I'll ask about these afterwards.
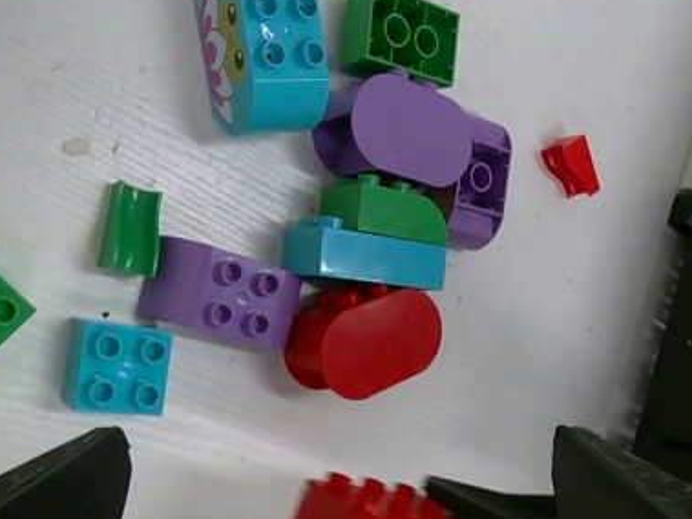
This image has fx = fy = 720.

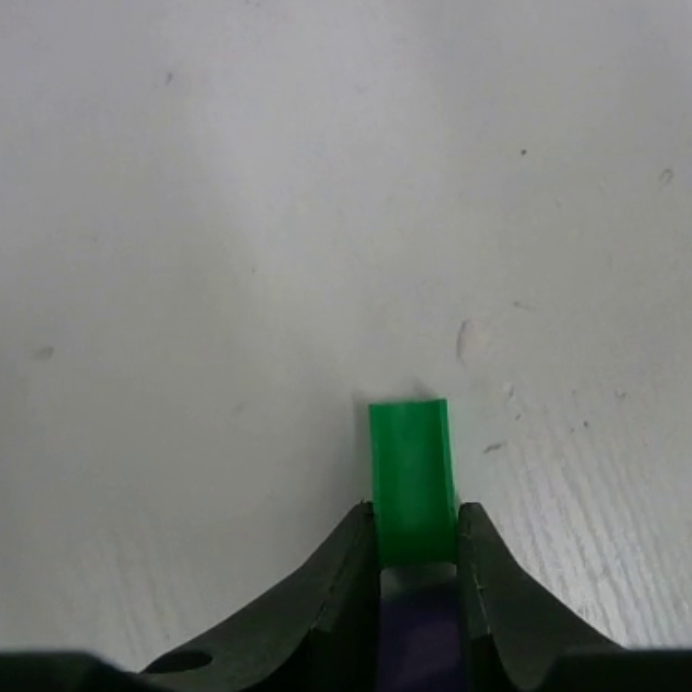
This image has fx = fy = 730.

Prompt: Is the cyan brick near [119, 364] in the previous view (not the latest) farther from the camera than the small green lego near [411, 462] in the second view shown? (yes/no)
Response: yes

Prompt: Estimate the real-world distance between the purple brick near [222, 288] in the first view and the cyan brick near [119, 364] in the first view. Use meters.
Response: ~0.046 m

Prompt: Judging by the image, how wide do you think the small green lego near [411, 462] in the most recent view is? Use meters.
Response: ~0.016 m

